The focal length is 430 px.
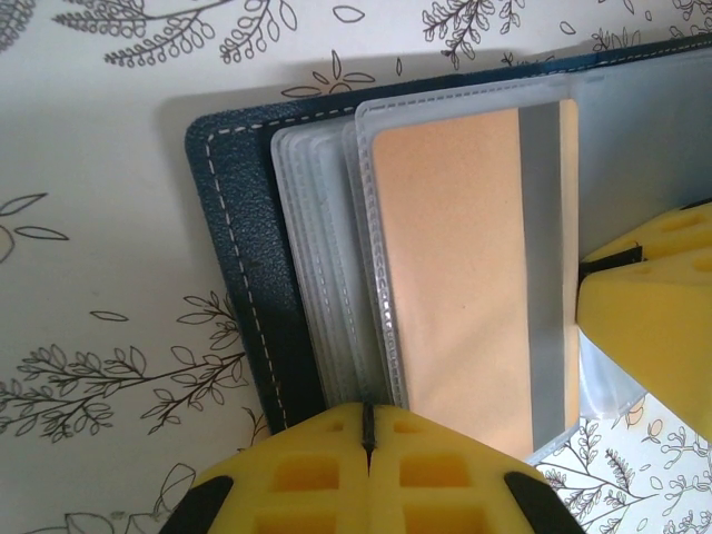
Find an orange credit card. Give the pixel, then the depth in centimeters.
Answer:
(456,267), 8.6 centimeters

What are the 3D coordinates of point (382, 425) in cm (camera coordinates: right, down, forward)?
(0.4, 2.9, 7.9)

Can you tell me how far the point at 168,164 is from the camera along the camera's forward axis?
0.076 metres

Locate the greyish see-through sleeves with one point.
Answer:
(323, 278)

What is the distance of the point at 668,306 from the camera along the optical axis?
85mm

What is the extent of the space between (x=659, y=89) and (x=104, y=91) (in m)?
0.134

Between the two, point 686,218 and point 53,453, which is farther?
point 686,218

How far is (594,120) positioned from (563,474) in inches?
4.33

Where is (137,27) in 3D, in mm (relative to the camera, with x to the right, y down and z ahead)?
(-37, -40, 70)

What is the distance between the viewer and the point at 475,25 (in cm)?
9.7

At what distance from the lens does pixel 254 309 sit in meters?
0.082

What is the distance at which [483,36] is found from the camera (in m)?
0.099

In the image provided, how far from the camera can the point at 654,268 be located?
9.4 cm

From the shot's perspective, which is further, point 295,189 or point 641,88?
point 641,88

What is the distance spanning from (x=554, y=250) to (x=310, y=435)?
6.6 cm

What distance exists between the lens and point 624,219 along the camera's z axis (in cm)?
12.0

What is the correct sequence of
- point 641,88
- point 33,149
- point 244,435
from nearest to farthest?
point 33,149
point 244,435
point 641,88

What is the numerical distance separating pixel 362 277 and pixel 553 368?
5.8 cm

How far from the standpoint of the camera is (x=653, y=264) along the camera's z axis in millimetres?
97
